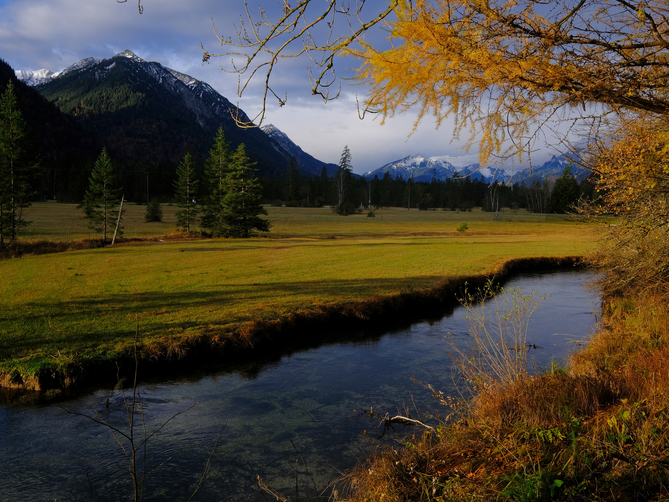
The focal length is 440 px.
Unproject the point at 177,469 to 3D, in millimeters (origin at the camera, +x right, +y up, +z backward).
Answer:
(-2302, -3204, -6547)

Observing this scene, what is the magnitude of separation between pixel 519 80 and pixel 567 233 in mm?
54889

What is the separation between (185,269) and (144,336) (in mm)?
10360

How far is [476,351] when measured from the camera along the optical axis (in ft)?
34.4

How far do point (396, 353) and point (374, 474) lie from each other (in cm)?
676

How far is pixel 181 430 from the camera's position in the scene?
7.59 meters

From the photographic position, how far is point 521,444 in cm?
475

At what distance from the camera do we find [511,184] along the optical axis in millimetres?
4502

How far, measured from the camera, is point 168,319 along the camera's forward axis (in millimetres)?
12415

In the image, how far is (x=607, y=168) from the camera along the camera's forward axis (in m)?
6.58

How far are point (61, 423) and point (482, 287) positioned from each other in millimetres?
16070

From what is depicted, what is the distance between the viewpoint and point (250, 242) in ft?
122

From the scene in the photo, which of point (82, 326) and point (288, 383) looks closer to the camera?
point (288, 383)

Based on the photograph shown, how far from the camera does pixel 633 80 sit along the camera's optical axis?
4.54 m

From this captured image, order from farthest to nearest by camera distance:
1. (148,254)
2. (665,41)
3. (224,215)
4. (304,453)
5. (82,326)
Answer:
(224,215)
(148,254)
(82,326)
(304,453)
(665,41)

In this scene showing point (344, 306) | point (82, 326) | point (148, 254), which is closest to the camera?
point (82, 326)

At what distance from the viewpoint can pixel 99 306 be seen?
13583mm

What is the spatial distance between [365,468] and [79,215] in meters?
66.2

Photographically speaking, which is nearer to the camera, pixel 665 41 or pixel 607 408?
pixel 665 41

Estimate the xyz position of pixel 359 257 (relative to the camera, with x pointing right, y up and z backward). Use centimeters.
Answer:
(151, -38, -2632)

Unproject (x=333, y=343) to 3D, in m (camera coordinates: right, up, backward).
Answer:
(-0.03, -2.64, -12.66)

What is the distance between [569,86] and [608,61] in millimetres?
525

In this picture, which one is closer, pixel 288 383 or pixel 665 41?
pixel 665 41
